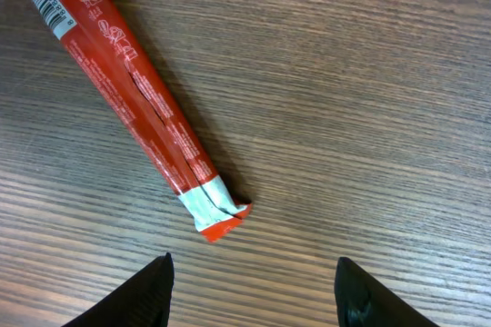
Along the gripper's pointing direction, how far is the fingertip plane from the red wrapper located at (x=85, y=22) (inches)? Format: JSON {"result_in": 2}
If the end effector should aim straight at the red wrapper, what in-plane move is needed (inches)? Format: JSON Count right and up as positive. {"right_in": -3, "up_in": 3}
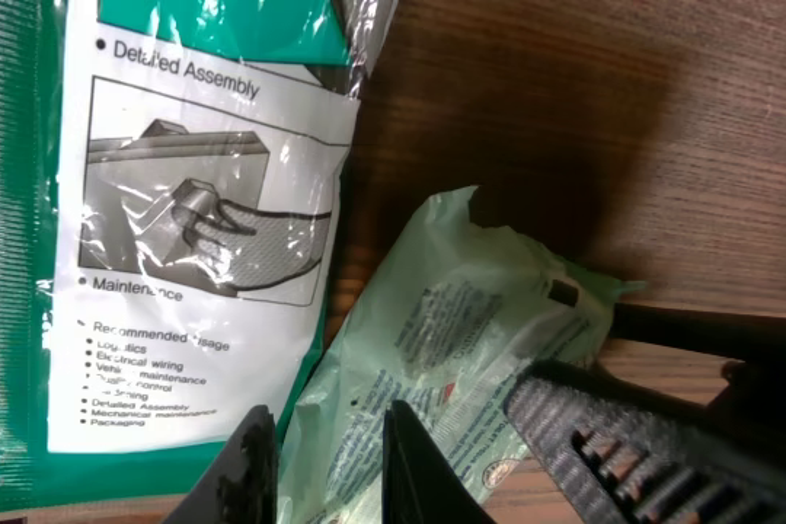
Along the gripper's pointing direction, how far is the fingertip plane from the packet located at (x=478, y=304) (inches)? Format: JSON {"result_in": 1}
